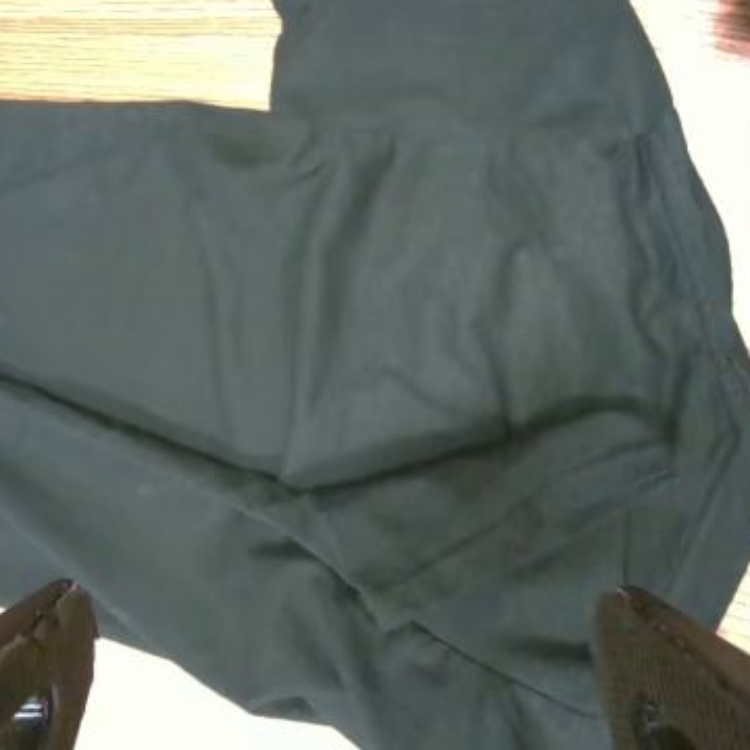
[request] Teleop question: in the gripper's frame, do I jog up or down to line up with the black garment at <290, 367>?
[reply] Down
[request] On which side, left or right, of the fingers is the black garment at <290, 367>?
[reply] Left
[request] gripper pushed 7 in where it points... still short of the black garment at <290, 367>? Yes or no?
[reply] Yes
